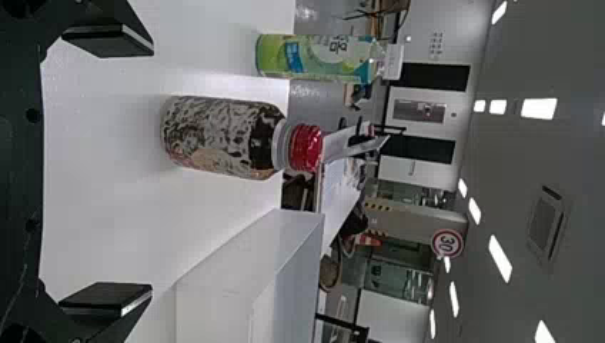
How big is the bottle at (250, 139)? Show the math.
Actual size ≈ 13.2 cm
Edges: (162, 132), (321, 146)
Size in the image = √((321 - 162)² + (146 - 132)²) = 160 px
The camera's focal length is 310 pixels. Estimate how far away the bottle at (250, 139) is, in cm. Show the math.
Depth = focal length · actual size / size in the image = 310 · 13.2 / 160 = 25.6 cm
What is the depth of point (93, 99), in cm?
20.4
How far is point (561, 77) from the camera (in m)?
3.995
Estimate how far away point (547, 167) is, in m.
3.955
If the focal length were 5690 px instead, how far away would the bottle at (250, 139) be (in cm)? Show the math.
Depth = focal length · actual size / size in the image = 5690 · 13.2 / 160 = 469.4 cm
